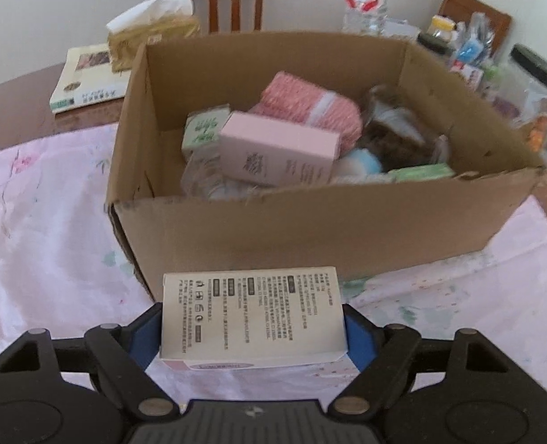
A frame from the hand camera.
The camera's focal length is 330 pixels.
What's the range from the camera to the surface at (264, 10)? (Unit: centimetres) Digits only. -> 110.8
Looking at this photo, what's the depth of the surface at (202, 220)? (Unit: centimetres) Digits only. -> 14.6
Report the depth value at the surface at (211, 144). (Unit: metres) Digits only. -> 0.291
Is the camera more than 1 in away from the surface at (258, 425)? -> Yes.
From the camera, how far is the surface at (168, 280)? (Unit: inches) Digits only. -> 5.5
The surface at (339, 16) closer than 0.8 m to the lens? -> No.
